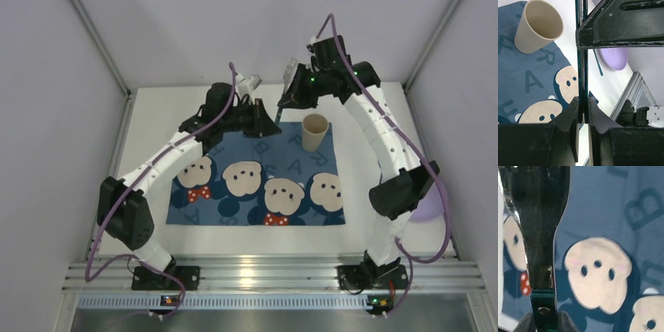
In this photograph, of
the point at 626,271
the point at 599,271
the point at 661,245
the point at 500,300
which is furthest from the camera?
the point at 500,300

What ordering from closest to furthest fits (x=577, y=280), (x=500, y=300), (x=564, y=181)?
(x=564, y=181)
(x=577, y=280)
(x=500, y=300)

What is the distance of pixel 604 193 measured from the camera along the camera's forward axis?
17.01 inches

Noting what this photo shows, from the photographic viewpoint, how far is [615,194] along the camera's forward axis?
42.2cm

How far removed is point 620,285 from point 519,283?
0.812ft

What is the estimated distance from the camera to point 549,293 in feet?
0.393

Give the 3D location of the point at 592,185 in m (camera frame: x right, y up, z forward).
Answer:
(0.017, 0.104, 0.442)

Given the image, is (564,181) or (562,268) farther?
(562,268)

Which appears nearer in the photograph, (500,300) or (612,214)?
(612,214)

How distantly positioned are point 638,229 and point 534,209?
12.95 inches

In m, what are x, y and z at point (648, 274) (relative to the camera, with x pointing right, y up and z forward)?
(0.103, -0.040, 0.409)

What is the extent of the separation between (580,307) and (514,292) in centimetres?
18.1

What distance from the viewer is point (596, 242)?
1.481 ft

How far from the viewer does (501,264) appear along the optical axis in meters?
0.597

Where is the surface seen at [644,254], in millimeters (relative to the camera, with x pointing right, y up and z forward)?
(96, -9, 408)

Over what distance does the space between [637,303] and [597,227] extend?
14.2cm

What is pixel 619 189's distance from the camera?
1.368 ft

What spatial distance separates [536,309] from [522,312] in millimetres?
484

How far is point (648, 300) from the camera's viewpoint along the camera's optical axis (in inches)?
16.30

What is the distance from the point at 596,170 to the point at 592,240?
113 mm

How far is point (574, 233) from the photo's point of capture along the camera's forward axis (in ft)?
1.553

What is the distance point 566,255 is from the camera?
19.31 inches

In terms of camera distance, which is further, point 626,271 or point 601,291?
point 601,291
